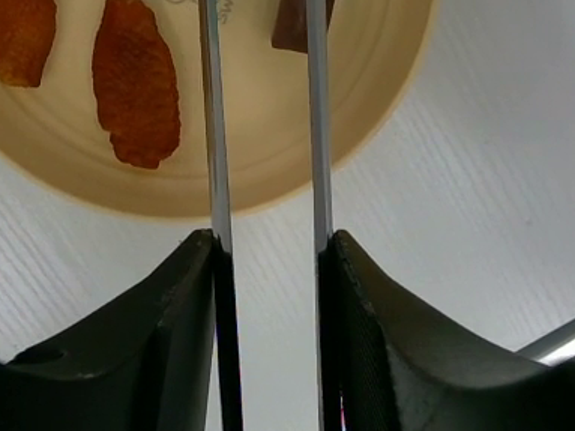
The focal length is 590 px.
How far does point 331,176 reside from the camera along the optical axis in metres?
0.26

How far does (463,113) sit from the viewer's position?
0.26 meters

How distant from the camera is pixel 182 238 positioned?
0.855 feet

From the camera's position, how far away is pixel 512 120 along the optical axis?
0.862ft

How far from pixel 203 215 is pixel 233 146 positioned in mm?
33

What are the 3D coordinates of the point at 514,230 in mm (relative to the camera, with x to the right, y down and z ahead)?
(106, 7, 278)

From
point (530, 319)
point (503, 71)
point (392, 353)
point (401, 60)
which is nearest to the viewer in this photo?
point (392, 353)

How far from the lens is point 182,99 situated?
0.783ft

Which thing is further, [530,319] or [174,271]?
[530,319]

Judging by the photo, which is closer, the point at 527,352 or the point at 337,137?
the point at 337,137

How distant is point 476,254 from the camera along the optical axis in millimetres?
279

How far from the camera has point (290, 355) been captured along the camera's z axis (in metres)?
0.28

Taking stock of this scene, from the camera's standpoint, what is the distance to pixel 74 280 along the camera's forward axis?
0.26 meters

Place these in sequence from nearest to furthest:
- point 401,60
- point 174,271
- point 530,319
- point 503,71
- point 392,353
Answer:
point 392,353
point 174,271
point 401,60
point 503,71
point 530,319

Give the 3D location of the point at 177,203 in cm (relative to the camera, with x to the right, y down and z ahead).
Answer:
(-4.5, -0.5, 23.7)

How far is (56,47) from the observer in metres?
0.23

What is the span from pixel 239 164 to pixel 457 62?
10.4 cm

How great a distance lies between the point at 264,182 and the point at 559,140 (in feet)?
0.45

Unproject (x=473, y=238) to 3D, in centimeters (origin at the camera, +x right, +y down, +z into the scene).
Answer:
(8.6, 1.0, 27.7)

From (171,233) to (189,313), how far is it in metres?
0.15

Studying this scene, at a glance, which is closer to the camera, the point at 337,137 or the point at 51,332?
the point at 337,137

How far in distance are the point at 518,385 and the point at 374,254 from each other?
0.23 meters

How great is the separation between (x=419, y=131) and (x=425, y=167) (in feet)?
0.06
